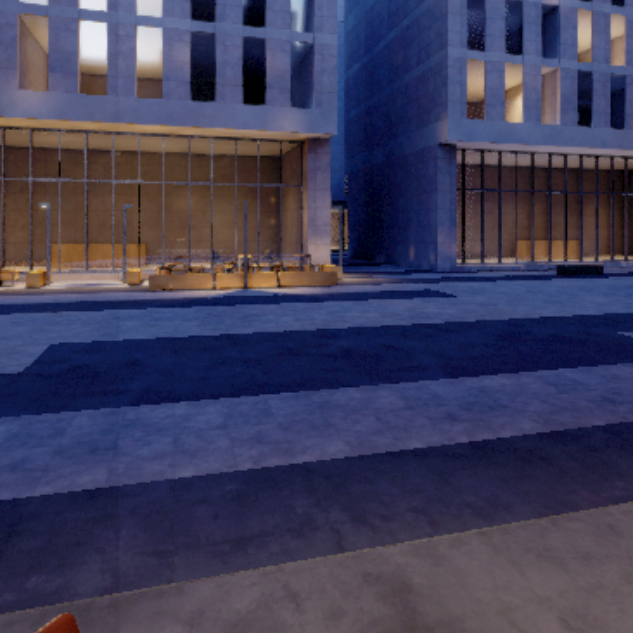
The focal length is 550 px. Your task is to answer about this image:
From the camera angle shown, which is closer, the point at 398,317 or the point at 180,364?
the point at 180,364

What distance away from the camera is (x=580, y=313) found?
500 inches

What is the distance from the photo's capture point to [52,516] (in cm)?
413

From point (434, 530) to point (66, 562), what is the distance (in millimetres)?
2243

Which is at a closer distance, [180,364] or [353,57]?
[180,364]

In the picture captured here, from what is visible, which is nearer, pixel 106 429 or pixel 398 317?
pixel 106 429

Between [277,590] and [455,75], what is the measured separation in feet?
81.6

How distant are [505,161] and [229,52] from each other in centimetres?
1806

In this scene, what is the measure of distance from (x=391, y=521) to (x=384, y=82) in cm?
3074

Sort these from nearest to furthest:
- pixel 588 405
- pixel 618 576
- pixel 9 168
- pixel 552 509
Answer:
pixel 618 576 → pixel 552 509 → pixel 588 405 → pixel 9 168

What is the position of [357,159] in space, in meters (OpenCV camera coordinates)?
(2.78, -10.68, 36.03)

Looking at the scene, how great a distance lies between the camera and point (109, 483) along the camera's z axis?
4.60m

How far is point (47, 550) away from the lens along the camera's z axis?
372 centimetres

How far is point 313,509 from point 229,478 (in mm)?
845

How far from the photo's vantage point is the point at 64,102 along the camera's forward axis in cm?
1990

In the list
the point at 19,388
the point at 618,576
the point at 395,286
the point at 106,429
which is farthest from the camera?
the point at 395,286

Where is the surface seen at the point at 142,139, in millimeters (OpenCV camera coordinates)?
(-7733, -8026, 24189)

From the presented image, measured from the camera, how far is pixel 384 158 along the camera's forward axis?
102 feet

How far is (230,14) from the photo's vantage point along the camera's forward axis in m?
20.7

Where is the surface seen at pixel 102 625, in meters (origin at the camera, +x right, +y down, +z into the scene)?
(-0.83, 1.17, 2.43)

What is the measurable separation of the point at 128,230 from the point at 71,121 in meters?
8.73

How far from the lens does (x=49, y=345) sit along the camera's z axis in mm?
9812

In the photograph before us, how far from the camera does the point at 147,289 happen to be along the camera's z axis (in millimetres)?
18463
